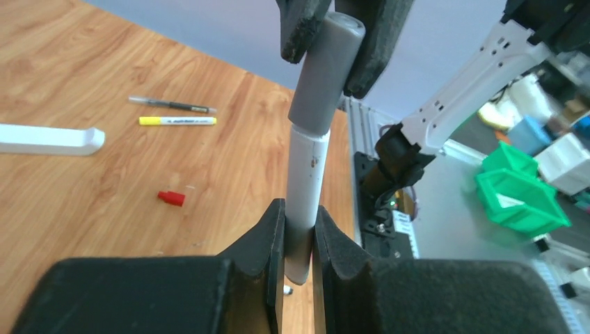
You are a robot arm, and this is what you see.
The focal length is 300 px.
* **measured depth of the spot at pixel (x=273, y=58) (millimetres):** 726
* **measured depth of the spot at pixel (x=79, y=78) (millimetres):** 472
* **closer to camera (the slim yellow pen at pixel (x=177, y=120) vs the spot at pixel (x=458, y=169)):** slim yellow pen at pixel (x=177, y=120)
